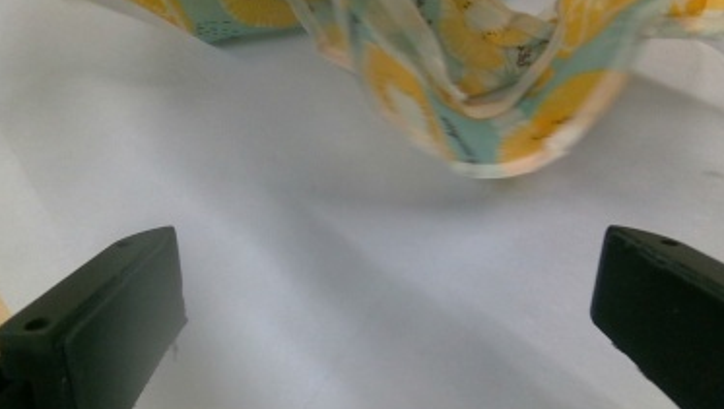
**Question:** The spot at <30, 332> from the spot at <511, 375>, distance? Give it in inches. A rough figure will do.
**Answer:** 5in.

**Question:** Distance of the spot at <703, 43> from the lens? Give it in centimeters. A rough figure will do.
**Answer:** 19cm.

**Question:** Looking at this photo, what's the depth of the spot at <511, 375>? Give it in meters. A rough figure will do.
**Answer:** 0.13m.

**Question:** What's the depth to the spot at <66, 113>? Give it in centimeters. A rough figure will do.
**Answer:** 19cm.

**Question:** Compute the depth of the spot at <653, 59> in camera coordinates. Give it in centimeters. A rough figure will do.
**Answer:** 18cm.

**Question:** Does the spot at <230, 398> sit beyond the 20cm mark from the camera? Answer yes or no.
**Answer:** No.

